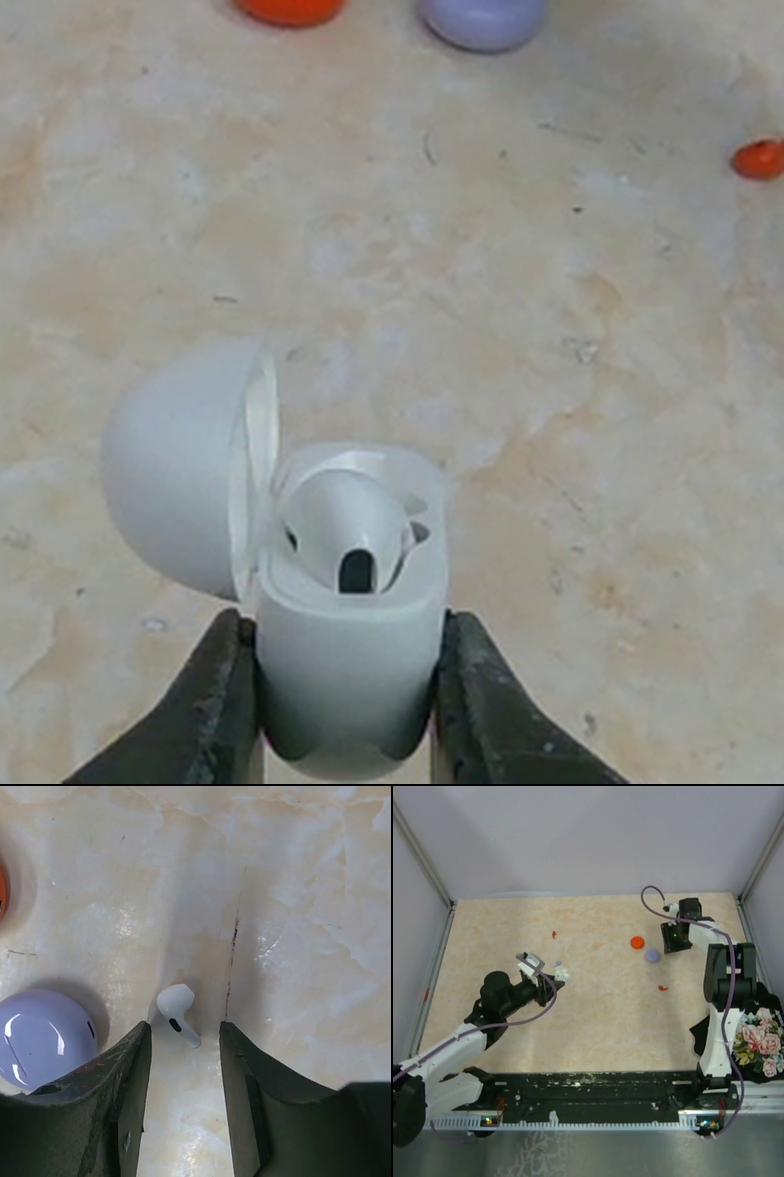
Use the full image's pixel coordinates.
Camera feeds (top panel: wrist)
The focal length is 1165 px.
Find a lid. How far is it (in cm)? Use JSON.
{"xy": [178, 469], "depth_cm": 11.9}
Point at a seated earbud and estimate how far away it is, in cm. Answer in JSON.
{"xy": [346, 548], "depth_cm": 11.7}
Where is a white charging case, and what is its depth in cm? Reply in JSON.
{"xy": [351, 649], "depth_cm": 11.5}
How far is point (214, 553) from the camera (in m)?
0.119
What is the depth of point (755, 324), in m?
0.394
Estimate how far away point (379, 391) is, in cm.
36.5
